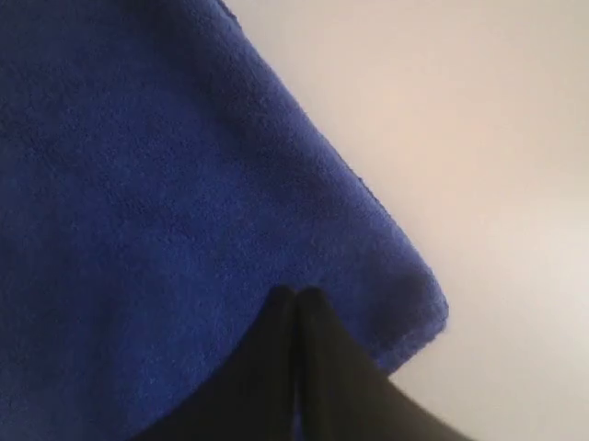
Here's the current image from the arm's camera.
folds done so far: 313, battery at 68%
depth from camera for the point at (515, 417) 17.9 cm
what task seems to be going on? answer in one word folding
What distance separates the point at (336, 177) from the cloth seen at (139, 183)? 6.7 cm
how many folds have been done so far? 313 folds
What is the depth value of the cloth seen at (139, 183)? 15.4 cm
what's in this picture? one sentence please a dark blue, fuzzy piece of cloth lies on a pale surface, with the dark tip of a gripper at the bottom edge.
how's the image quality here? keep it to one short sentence it's a bit soft and dim, with the gripper looking blurry.
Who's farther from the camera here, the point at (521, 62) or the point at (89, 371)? the point at (521, 62)
